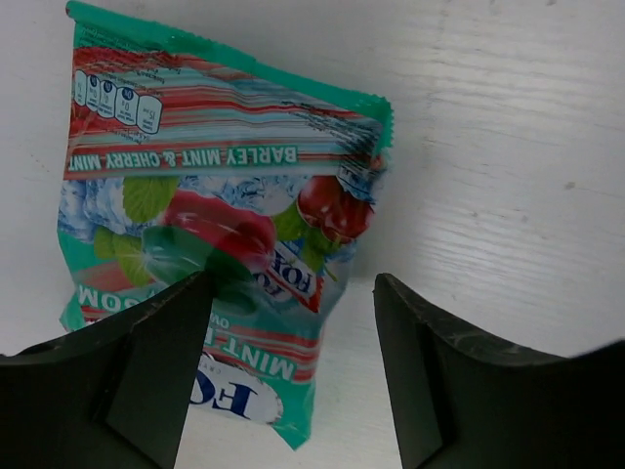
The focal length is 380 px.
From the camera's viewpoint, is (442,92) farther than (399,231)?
No

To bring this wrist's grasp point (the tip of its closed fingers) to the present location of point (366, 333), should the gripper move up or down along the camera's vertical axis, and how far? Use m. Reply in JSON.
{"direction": "down", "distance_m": 0.028}

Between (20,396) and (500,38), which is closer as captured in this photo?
(20,396)

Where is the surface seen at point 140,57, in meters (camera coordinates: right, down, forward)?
(-0.055, -0.060, 0.126)

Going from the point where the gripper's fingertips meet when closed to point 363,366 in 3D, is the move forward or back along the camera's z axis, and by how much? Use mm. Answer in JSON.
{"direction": "forward", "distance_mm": 36}

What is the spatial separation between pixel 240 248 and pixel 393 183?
0.064m

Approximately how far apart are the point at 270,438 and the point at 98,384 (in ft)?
0.548

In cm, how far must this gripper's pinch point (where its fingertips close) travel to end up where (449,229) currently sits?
6.7

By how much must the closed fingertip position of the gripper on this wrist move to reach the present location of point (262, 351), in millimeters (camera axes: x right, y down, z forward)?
(-12, 28, 3)

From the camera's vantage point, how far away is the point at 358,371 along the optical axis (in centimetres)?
18.7

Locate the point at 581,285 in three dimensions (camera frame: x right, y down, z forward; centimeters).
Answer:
(11.4, 2.0, 15.6)

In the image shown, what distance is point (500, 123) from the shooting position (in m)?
0.137

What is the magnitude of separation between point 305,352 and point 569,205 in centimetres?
11.6

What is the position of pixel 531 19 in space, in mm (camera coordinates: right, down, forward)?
(74, -72, 124)

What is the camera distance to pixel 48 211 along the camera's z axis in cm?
17.6

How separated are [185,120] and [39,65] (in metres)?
0.077

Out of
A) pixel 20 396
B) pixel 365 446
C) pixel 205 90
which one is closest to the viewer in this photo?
pixel 20 396

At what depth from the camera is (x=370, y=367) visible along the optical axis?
0.186 metres

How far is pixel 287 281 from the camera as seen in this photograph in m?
0.137

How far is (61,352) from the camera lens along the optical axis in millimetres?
72

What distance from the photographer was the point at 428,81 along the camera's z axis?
0.135 meters

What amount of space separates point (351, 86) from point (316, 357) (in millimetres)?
104

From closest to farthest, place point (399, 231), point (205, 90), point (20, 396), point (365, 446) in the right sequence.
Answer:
1. point (20, 396)
2. point (205, 90)
3. point (399, 231)
4. point (365, 446)

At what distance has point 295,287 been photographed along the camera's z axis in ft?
0.451

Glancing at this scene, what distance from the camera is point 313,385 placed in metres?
0.162

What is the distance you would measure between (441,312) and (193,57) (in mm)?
108

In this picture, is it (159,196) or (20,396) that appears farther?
(159,196)
